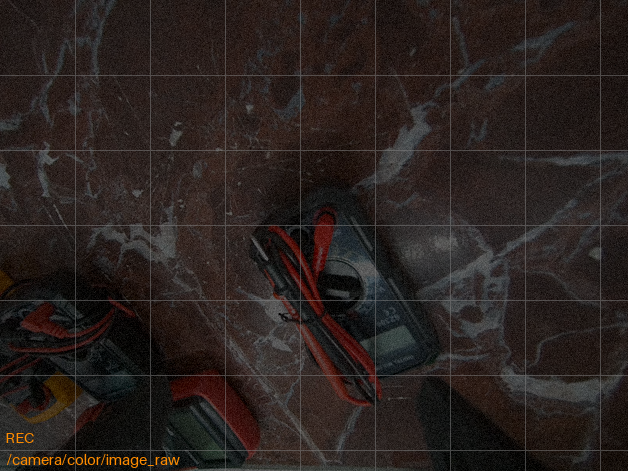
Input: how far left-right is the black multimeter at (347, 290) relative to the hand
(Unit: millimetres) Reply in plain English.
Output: The arm's lateral step to align the jaws with the black multimeter at (347, 290) is 29 millimetres to the right.
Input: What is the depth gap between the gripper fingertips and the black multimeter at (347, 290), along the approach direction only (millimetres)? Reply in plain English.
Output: Only counting the approach direction, the black multimeter at (347, 290) is forward of the fingertip plane by 53 millimetres.
